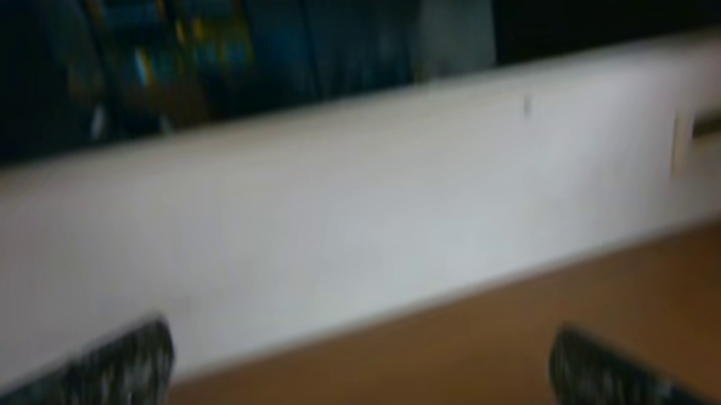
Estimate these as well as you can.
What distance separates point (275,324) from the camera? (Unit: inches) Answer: I'd estimate 27.0in.
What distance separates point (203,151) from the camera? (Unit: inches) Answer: I'd estimate 23.2in.
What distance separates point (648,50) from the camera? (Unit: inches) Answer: I'd estimate 29.1in.
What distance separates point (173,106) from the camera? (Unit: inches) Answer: I'd estimate 24.7in.
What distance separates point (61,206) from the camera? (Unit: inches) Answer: I'd estimate 22.2in.
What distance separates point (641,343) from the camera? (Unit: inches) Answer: I'd estimate 22.9in.
